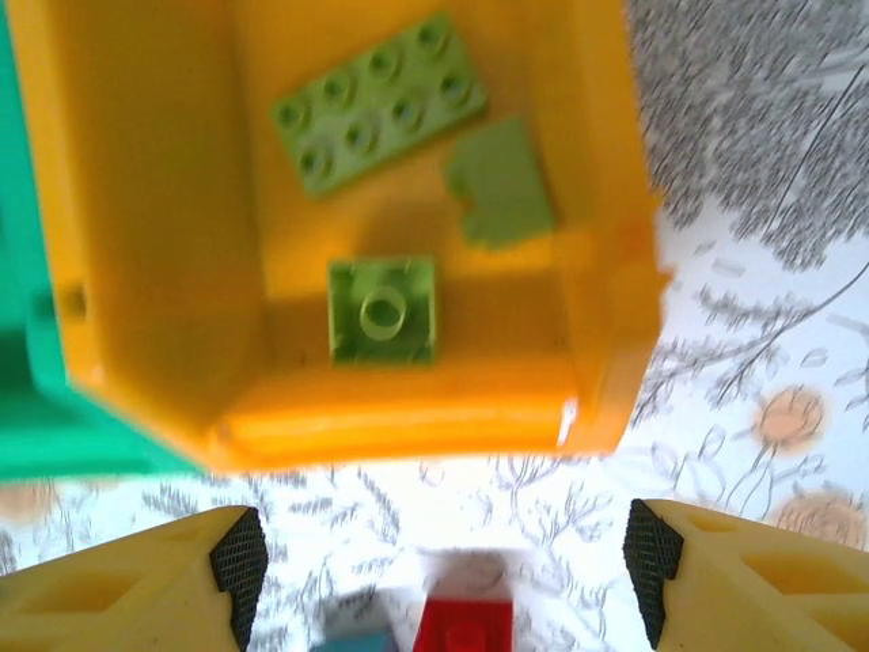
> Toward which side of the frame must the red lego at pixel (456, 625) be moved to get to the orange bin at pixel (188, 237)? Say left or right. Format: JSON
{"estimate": "left"}
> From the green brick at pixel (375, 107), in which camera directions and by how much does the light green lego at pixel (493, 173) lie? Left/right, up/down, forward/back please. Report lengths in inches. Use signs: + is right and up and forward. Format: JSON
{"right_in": 1.3, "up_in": -1.0, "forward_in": -0.8}
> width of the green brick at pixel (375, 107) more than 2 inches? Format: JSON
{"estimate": false}
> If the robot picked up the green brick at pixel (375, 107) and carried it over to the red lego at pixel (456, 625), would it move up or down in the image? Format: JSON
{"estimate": "down"}
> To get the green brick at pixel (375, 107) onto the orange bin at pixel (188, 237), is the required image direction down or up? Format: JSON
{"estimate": "down"}
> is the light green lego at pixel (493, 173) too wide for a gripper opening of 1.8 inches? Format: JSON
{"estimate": false}
